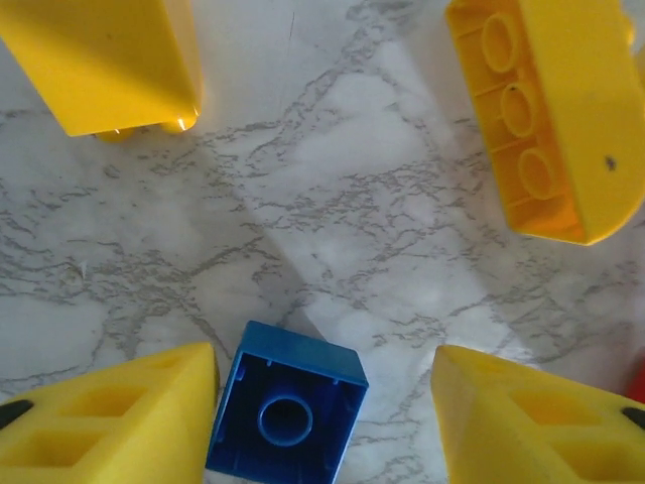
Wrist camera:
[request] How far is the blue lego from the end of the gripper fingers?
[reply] 0.010 m
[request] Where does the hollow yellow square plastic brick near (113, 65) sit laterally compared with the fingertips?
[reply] left: 0.043 m
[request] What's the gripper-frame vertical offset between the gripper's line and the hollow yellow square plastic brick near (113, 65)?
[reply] up: 0.065 m
